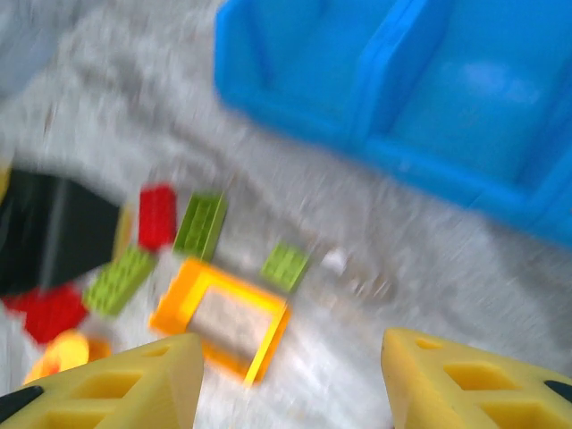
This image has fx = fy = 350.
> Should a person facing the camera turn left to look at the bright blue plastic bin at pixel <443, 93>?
Yes.
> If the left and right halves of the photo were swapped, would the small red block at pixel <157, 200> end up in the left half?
No.
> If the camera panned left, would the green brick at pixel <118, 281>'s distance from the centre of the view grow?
No.
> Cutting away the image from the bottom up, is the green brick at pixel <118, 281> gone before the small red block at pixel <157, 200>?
Yes.
